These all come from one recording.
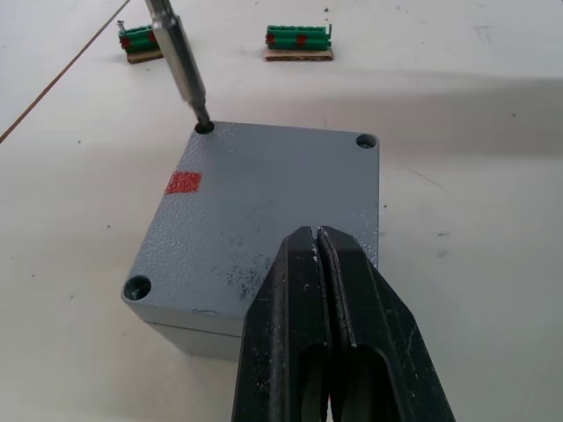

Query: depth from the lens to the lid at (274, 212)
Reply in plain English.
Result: Estimated at 107 mm.
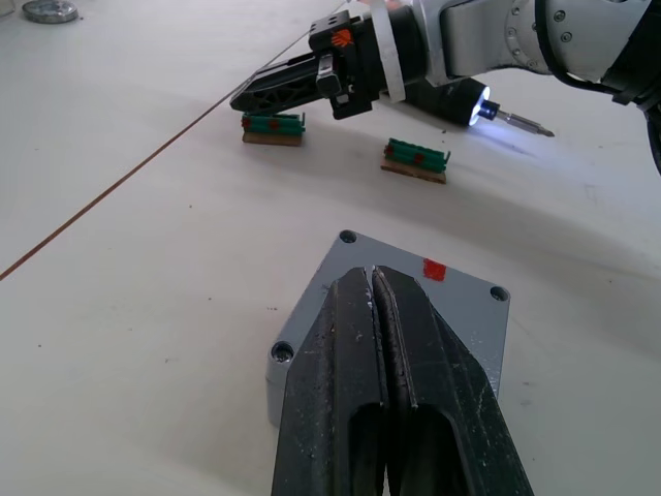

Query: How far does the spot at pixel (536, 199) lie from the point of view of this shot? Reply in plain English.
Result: Maybe 312 mm.
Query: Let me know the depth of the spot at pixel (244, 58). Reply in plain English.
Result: Roughly 408 mm from the viewpoint.
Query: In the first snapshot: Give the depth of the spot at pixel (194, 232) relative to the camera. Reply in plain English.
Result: Roughly 108 mm.
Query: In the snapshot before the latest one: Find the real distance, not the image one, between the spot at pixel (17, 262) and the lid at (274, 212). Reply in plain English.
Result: roughly 140 mm
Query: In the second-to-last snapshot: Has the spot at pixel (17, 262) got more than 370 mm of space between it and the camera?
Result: no
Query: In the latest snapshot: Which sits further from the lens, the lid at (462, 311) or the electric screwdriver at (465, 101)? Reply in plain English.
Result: The electric screwdriver is the more distant one.
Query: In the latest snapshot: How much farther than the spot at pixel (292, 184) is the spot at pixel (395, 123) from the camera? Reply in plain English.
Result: The spot at pixel (395, 123) is 76 mm farther back.
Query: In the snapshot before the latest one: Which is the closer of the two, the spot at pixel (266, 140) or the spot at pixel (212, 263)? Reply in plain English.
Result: The spot at pixel (212, 263) is nearer the lens.
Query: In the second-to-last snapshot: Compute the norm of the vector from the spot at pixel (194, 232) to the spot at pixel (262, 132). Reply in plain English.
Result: roughly 48 mm
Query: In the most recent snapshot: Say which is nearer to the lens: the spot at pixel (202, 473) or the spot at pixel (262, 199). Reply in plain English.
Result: Pretty sure it's the spot at pixel (202, 473).
